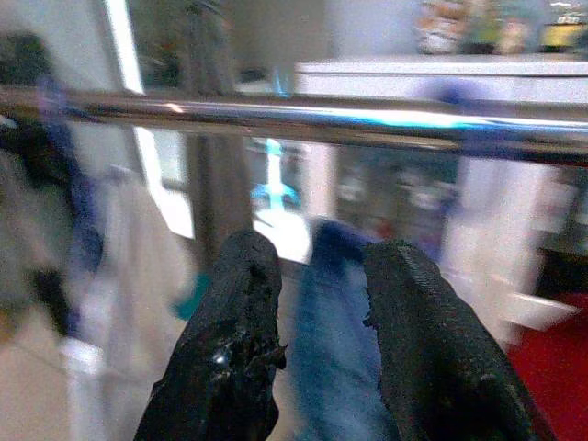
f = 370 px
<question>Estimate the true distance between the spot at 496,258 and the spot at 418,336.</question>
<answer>70.8 centimeters</answer>
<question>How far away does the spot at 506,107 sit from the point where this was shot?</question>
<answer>12.8 centimeters</answer>
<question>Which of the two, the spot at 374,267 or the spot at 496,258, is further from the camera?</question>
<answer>the spot at 496,258</answer>
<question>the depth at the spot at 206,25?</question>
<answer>101.0 centimeters</answer>
